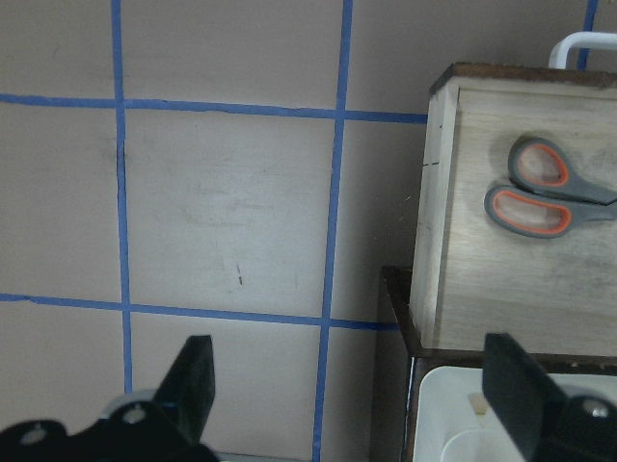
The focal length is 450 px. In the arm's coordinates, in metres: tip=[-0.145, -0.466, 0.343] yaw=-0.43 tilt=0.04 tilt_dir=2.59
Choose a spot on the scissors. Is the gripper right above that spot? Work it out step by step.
Scissors: at (553, 199)
Where the gripper would land: (346, 201)
Offset right in the image ≈ 0.166 m
Offset up in the image ≈ 0.018 m
Image right, in the arm's axes = (cos(yaw), sin(yaw)) = (cos(-0.43), sin(-0.43)) = (0.909, -0.417)
Image up, in the arm's axes = (-sin(yaw), cos(yaw)) = (0.417, 0.909)
Move = offset right × image right + offset up × image up = 0.166 × (0.909, -0.417) + 0.018 × (0.417, 0.909) = (0.158, -0.053) m
New position = tip + move = (-0.145, -0.466) + (0.158, -0.053) = (0.013, -0.519) m
Length of the move = √(0.158² + (-0.053)²) = 0.167 m
Lined up (within 0.02 m)? 0.167 ≥ 0.02, so no
